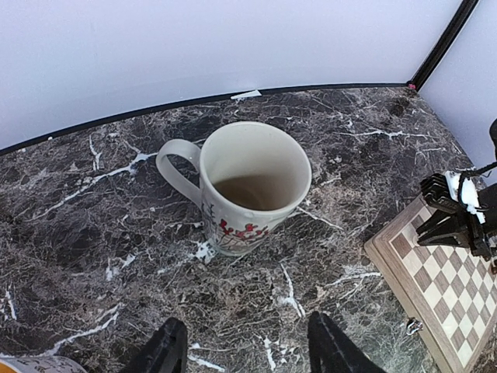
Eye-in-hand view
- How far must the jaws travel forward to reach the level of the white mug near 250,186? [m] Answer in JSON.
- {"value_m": 0.210}
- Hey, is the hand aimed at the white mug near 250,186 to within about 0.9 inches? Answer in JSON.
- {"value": false}
